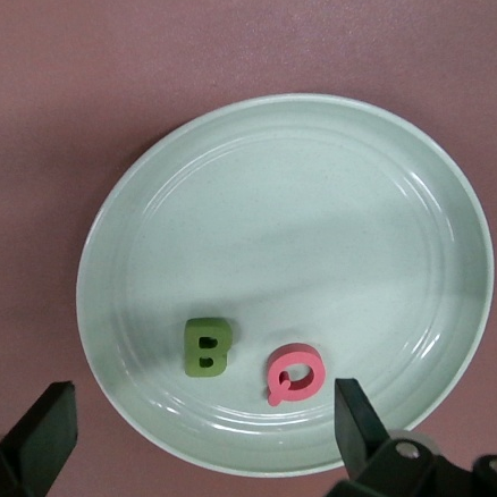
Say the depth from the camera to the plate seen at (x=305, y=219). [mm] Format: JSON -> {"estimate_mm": 219}
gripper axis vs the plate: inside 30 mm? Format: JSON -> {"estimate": false}
